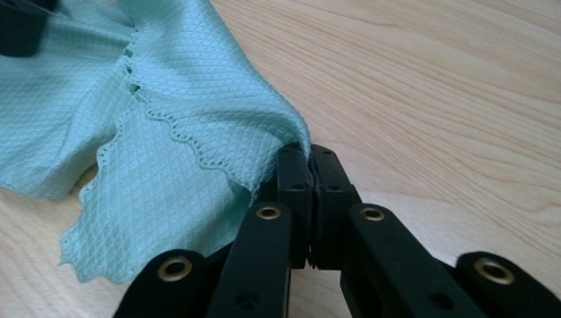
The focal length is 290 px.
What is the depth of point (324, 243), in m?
0.08
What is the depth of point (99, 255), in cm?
7.9
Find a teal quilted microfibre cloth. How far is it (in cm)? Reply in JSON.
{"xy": [140, 96], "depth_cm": 11.2}
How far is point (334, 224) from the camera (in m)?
0.07
